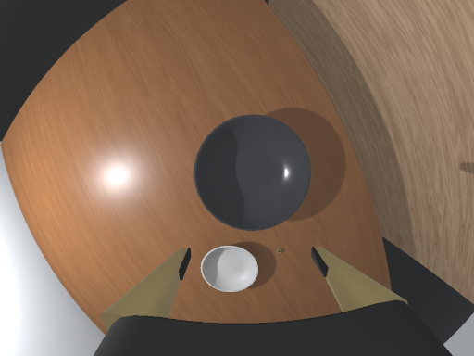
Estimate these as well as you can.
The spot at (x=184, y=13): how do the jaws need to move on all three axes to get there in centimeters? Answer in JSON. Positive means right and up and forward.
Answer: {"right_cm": -11.3, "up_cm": 33.4, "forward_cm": 26.3}
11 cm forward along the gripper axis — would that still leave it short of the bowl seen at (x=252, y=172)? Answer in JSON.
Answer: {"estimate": true}
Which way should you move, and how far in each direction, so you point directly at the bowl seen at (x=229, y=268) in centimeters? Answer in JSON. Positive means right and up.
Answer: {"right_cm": -2.4, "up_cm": -18.2}
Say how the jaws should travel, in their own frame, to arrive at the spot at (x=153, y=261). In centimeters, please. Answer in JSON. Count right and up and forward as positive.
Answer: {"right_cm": -18.8, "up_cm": -18.2, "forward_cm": 25.2}
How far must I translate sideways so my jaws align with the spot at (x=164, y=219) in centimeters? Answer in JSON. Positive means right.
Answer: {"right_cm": -14.9}
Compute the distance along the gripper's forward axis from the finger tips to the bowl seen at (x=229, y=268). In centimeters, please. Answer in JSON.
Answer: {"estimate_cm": 24.6}
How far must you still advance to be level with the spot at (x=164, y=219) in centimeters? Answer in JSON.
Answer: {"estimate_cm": 25.4}
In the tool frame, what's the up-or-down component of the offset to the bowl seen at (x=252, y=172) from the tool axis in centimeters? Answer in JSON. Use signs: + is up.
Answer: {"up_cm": 1.0}
